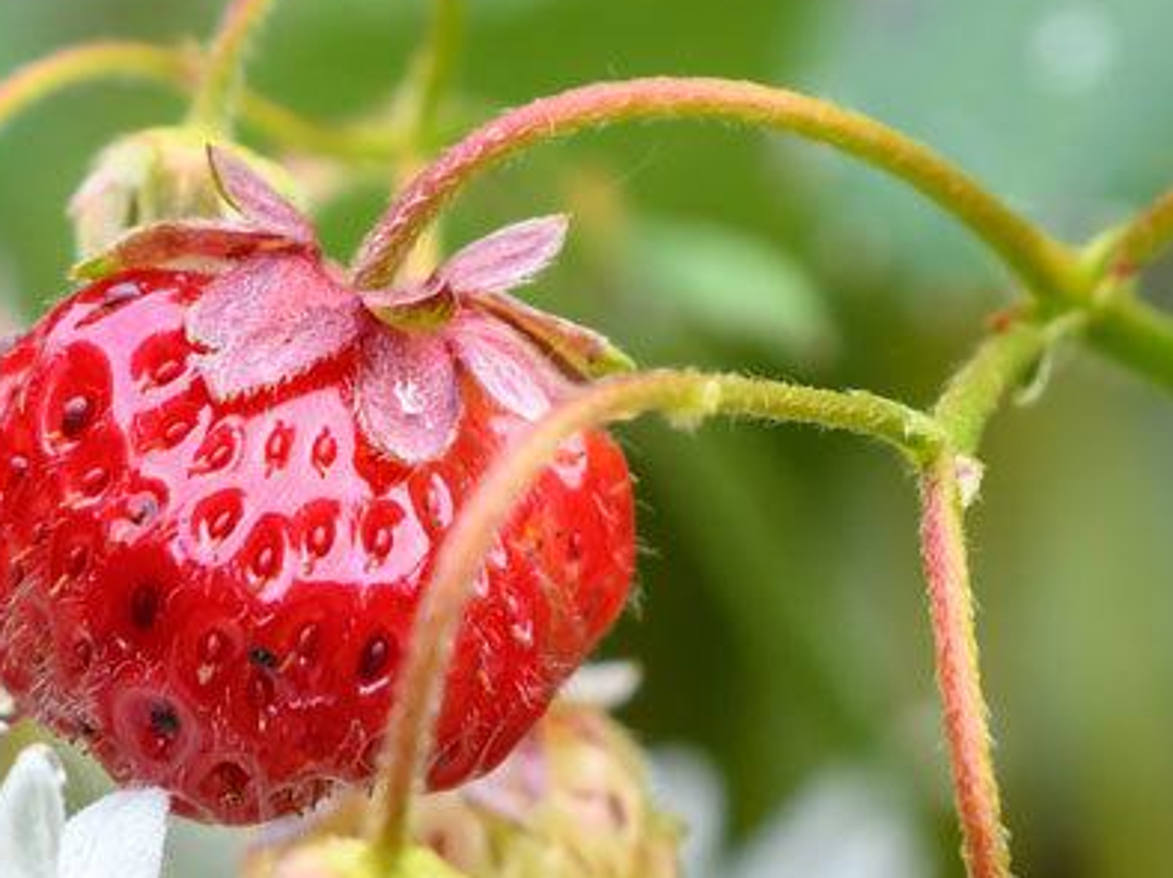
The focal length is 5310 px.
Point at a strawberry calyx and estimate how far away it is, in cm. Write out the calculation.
Position in the image: (379, 325)
Opposite edges: (105, 248), (617, 367)
Size in the image = sqrt((617 - 105)^2 + (367 - 248)^2) = 526 px
True size: about 1.5 cm
Distance = focal length * true size / size in the image = 5310 * 1.5 / 526 = 15.1 cm
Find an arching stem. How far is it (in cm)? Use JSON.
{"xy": [977, 846], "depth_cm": 14.4}
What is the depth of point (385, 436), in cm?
15.1
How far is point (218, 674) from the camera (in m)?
0.151
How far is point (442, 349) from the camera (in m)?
0.153
